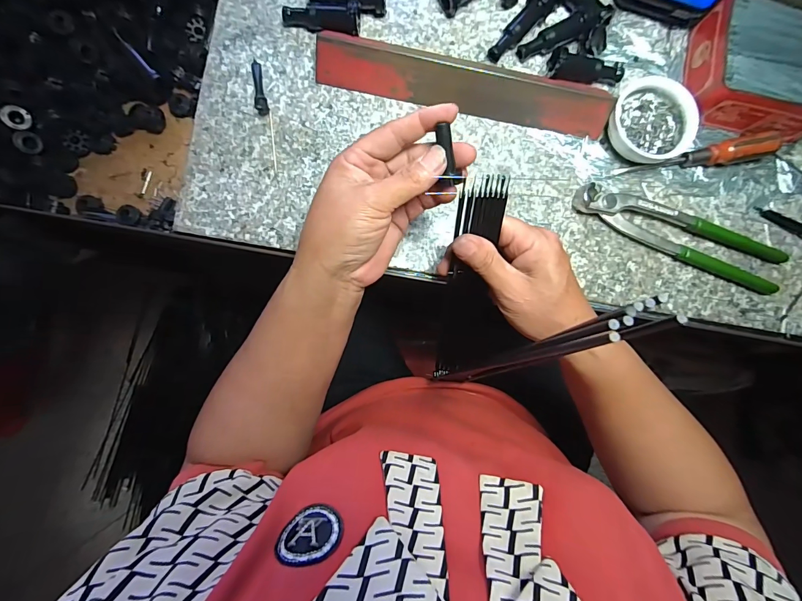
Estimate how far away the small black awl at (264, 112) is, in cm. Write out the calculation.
Opposite edges: (252, 62), (276, 175)
Actual size across the line of sight ≈ 10.1 cm
Apparent size = √((276 - 252)² + (175 - 62)²) = 116 px
Focal length ≈ 380 px
Distance = focal length · actual size / apparent size = 380 · 10.1 / 116 = 33.1 cm
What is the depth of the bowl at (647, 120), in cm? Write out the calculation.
Opposite edges: (607, 120), (699, 120)
Actual size across the line of sight ≈ 8.2 cm
Apparent size = 699 - 607 = 92 px
Distance = focal length · actual size / apparent size = 380 · 8.2 / 92 = 33.9 cm
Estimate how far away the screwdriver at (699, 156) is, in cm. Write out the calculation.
Opposite edges: (611, 174), (784, 141)
Actual size across the line of sight ≈ 15.7 cm
Apparent size = √((784 - 611)² + (174 - 141)²) = 176 px
Distance = focal length · actual size / apparent size = 380 · 15.7 / 176 = 33.9 cm
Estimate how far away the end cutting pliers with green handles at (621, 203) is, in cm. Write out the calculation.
Opposite edges: (571, 201), (778, 286)
Actual size across the line of sight ≈ 20.0 cm
Apparent size = √((778 - 571)² + (286 - 201)²) = 224 px
Distance = focal length · actual size / apparent size = 380 · 20.0 / 224 = 33.9 cm
